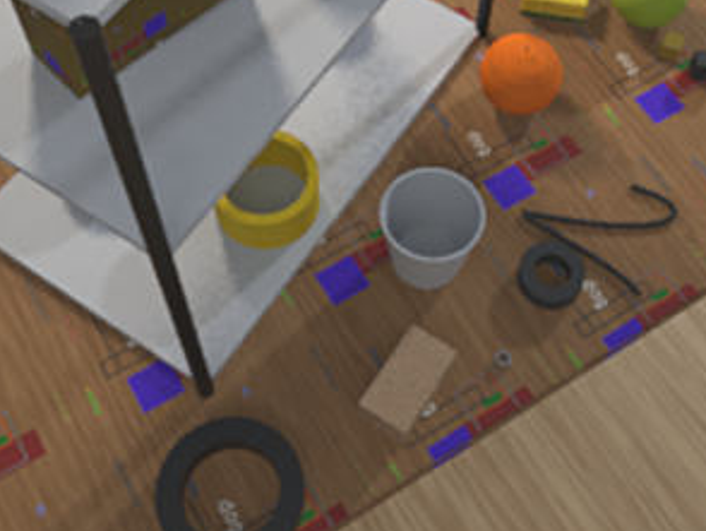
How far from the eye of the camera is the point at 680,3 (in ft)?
3.433

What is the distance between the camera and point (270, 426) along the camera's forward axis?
89.8 centimetres

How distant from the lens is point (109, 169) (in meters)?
0.736

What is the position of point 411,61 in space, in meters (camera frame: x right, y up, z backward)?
(0.057, 0.198, -1.064)

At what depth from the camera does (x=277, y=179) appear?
3.310ft

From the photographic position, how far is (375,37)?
107.6cm

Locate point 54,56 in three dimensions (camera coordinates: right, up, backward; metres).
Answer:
(-0.197, 0.138, -0.730)

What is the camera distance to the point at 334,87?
1.051 metres

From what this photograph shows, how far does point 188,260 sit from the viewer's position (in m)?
0.974

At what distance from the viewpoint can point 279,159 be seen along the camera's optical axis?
3.290 feet

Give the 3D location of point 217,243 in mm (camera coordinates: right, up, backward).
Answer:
(-119, 19, -981)

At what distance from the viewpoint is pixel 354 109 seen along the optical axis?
1.041 m
